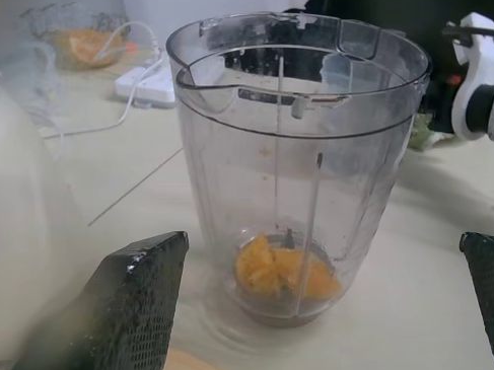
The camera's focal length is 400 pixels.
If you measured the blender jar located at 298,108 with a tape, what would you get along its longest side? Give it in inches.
The overall length of the blender jar located at 298,108 works out to 6.9 in.
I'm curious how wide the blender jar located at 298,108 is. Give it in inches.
A grasp on the blender jar located at 298,108 requires a jaw opening of about 4.1 in.
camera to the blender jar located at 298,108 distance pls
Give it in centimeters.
Along the camera's viewing axis, the blender jar located at 298,108 is 14.9 cm out.
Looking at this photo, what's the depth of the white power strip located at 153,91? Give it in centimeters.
The white power strip located at 153,91 is at a depth of 50.7 cm.
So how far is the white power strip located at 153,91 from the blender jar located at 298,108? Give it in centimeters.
In the real scene, the white power strip located at 153,91 and the blender jar located at 298,108 are separated by 41.4 cm, point to point.
